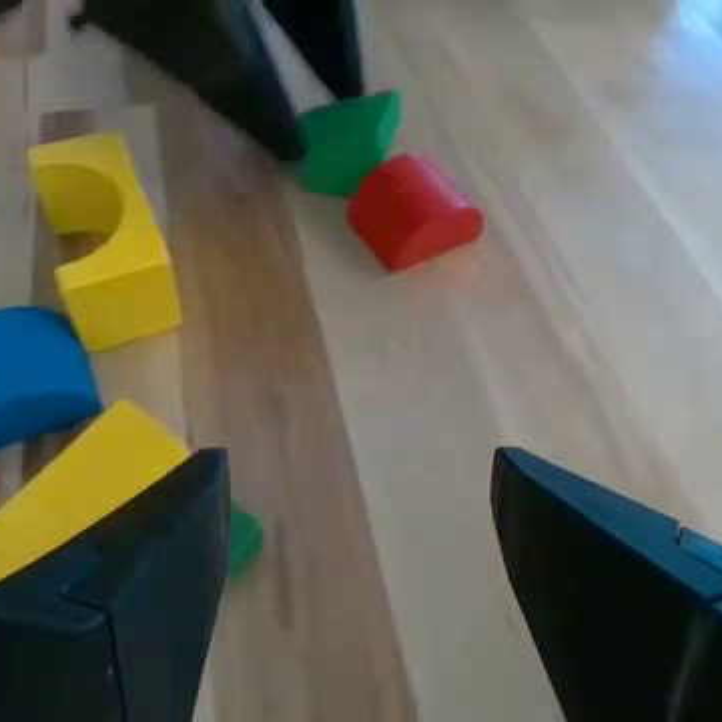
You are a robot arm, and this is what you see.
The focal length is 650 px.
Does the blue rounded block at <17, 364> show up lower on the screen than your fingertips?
No.
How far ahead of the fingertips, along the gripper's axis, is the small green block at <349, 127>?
Looks like 13.9 cm.
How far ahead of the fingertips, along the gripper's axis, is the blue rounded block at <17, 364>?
Looks like 6.0 cm.
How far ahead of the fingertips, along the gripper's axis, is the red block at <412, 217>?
Looks like 11.6 cm.
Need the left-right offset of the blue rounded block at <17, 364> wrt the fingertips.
I'd say 8.5 cm to the left.
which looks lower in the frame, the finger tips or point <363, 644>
In the frame, point <363, 644> appears lower than the finger tips.
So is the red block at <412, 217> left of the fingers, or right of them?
My answer: right.
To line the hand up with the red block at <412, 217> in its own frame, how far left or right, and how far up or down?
Go 2.3 cm to the right and 2.6 cm up.
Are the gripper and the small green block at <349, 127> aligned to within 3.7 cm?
No
